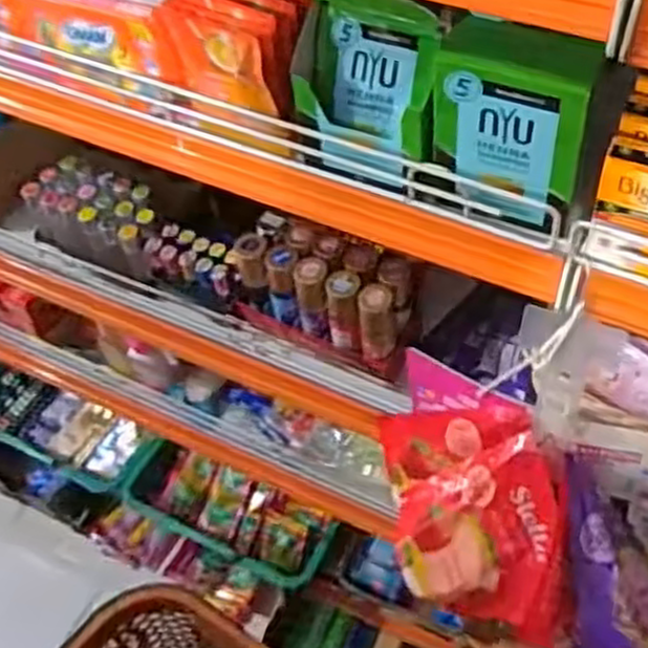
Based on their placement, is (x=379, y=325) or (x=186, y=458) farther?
(x=186, y=458)

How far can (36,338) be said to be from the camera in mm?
1154

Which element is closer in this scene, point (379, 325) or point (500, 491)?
point (500, 491)

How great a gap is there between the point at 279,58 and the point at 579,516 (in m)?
0.361

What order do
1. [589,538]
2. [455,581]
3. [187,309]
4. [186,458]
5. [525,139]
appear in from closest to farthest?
[525,139] < [589,538] < [455,581] < [187,309] < [186,458]

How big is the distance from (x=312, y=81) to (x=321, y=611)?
3.384 ft

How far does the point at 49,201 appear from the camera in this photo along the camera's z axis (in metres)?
0.850

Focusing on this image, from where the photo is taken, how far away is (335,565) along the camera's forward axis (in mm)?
1128

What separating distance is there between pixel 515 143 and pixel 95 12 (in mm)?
304

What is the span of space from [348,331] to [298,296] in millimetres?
58

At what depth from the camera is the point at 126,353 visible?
1.030 metres

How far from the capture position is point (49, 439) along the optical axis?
1.360 metres

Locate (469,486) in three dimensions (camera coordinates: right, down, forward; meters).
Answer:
(0.110, 0.114, 0.587)

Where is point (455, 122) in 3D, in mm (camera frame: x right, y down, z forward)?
(79, -121, 444)

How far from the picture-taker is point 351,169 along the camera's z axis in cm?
52.0

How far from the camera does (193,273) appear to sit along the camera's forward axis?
0.793 meters

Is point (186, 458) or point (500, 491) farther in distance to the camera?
point (186, 458)

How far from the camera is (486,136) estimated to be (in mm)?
441

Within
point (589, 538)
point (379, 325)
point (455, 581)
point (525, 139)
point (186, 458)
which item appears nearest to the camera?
point (525, 139)

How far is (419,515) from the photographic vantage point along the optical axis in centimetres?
61.4

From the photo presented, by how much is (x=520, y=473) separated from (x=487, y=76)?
29.6 cm

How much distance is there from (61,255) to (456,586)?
557 mm

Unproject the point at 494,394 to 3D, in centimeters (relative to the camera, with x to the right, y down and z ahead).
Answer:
(12.9, 5.0, 57.9)
